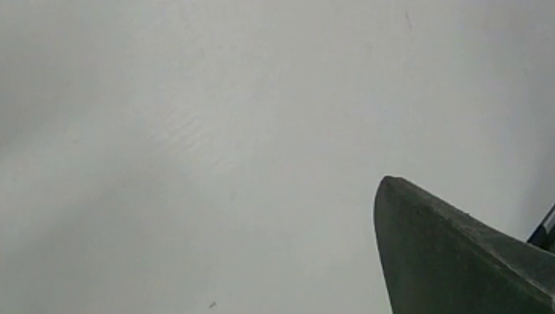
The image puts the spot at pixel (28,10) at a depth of 27 cm.
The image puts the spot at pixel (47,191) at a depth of 28 cm.
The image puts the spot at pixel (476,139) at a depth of 52 cm.
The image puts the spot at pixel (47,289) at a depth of 28 cm.
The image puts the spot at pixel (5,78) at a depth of 26 cm.
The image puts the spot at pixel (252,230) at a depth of 36 cm.
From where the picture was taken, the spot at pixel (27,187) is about 27 cm away.
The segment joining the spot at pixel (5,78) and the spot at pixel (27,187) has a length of 5 cm.
